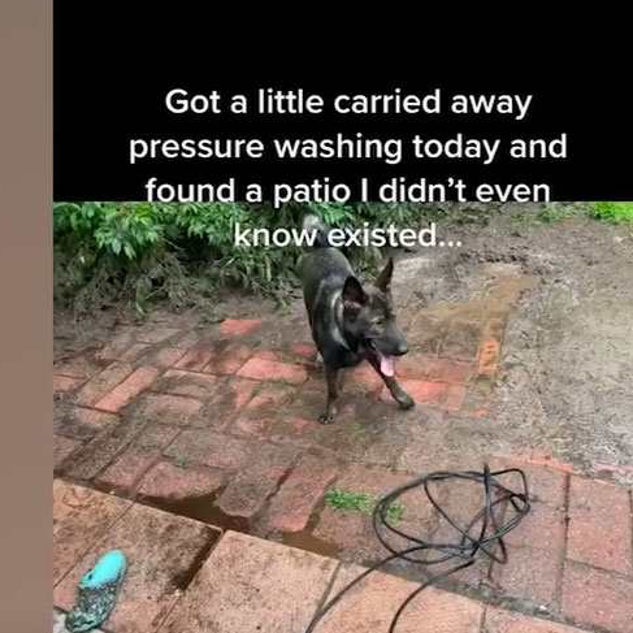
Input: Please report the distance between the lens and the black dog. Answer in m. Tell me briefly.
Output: Depth: 2.80 meters.
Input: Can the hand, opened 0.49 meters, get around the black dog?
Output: yes
